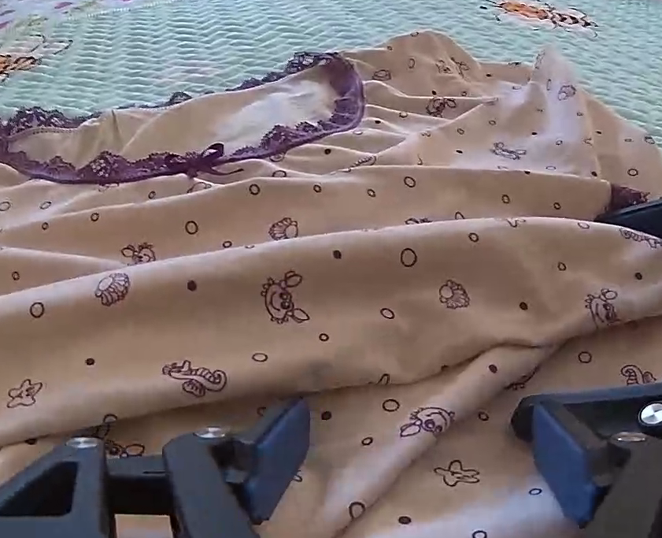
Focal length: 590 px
The camera sees pixel (68, 64) at a depth of 43.4 cm.
The camera sees pixel (138, 170) at a depth of 25.5 cm.
The camera sees pixel (274, 299) at a depth of 17.8 cm.
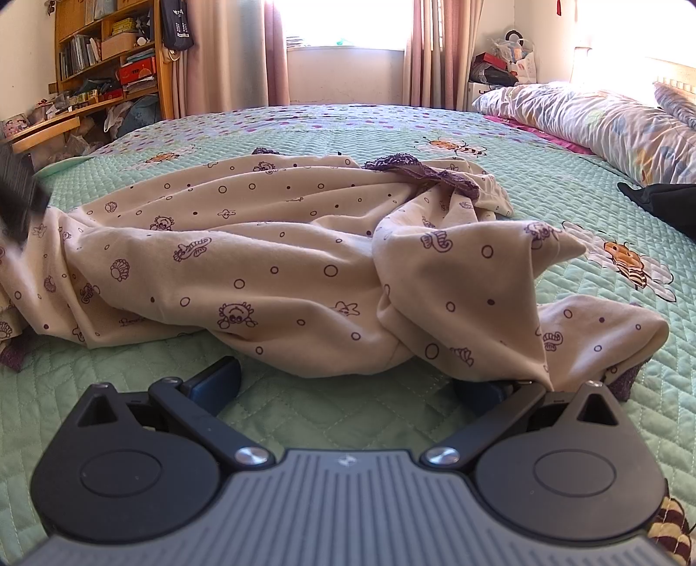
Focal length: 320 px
The camera sees pixel (410, 393) at a depth of 13.5 cm.
The camera sees pixel (451, 24) at a depth of 161.1 cm.
The camera sees pixel (330, 335) at a depth of 11.6 cm.
